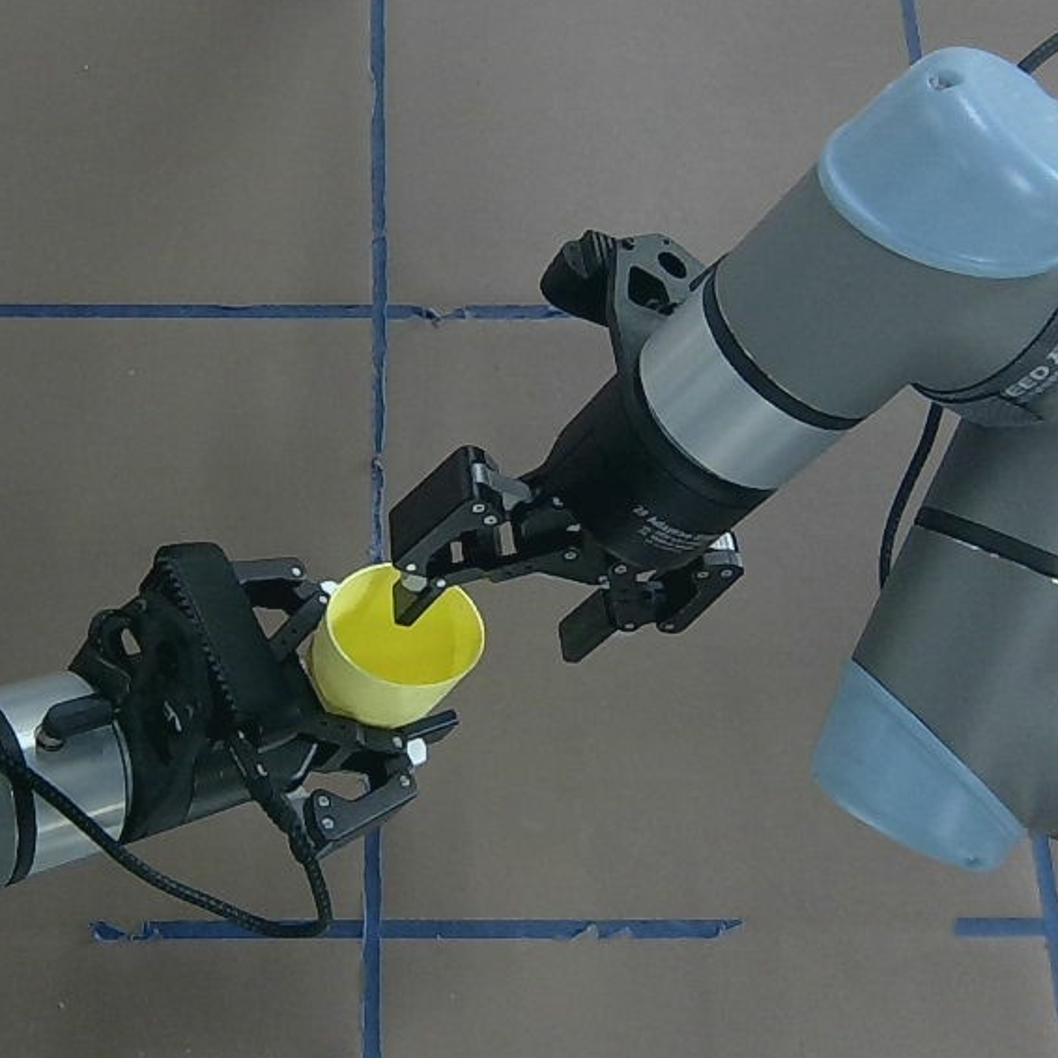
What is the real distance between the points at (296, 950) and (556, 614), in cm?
25.4
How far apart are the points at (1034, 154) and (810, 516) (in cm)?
49.8
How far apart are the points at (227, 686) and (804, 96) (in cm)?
70.4
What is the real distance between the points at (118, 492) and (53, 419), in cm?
6.9
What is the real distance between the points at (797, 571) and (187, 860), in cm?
41.6
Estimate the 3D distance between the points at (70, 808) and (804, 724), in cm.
48.3
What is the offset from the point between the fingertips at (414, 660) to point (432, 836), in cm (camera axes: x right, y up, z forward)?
1.2, -12.3, 12.6
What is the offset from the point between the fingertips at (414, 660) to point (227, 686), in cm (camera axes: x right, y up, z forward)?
-6.9, 1.6, -17.2
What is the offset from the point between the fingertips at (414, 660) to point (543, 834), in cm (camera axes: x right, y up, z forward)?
7.7, -12.2, 12.9
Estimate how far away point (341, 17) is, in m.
0.981
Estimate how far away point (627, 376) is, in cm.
49.0
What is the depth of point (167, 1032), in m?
0.735
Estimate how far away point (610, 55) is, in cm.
97.6
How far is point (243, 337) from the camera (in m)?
0.890
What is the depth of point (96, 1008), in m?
0.740
